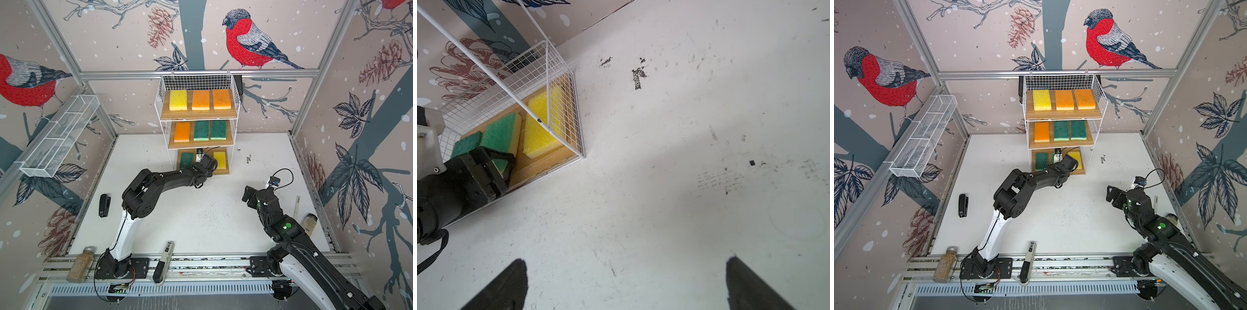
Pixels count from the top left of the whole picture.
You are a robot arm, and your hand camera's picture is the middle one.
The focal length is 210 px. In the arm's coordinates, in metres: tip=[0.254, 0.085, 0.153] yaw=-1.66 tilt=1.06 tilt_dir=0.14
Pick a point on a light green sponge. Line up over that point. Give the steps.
Light green sponge: pixel (501, 134)
Going straight down, the gripper lands at: (679, 277)
Offset right in the picture ≈ -0.284 m
Offset up in the picture ≈ 0.217 m
Picture right, in the arm's axes = (cos(yaw), sin(yaw)) = (cos(-1.66), sin(-1.66)) = (-0.089, -0.996)
Picture up, in the arm's axes = (-sin(yaw), cos(yaw)) = (0.996, -0.089)
Move = offset right * picture right + offset up * picture up = -0.284 * (-0.089, -0.996) + 0.217 * (0.996, -0.089) = (0.241, 0.264) m
Goal = tip + move = (0.254, 0.085) + (0.241, 0.264) = (0.495, 0.349) m
Distance to move = sqrt(0.241^2 + 0.264^2) = 0.357 m
Lined up to begin with (within 0.02 m)? 0.357 >= 0.02, so no
